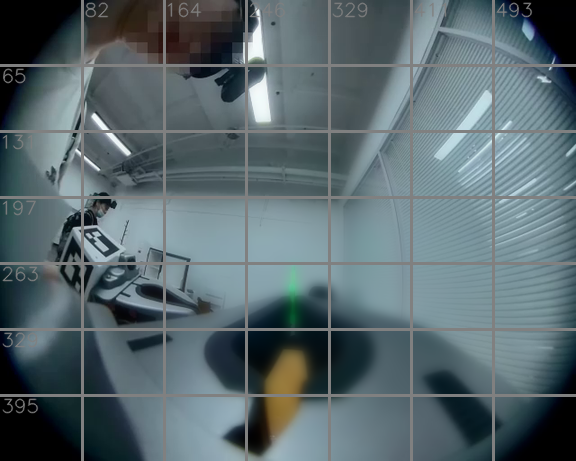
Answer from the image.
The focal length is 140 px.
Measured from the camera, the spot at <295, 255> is 2.11 m away.
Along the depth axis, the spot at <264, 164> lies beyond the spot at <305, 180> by 0.42 m.
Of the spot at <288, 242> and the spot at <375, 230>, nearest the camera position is the spot at <375, 230>.
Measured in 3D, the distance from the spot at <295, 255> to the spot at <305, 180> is 1.21 m.
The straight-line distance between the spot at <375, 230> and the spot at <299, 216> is 1.39 m.
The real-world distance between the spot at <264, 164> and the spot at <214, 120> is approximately 1.38 m.
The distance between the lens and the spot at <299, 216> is 2.34 m.
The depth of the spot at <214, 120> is 2.06 m.
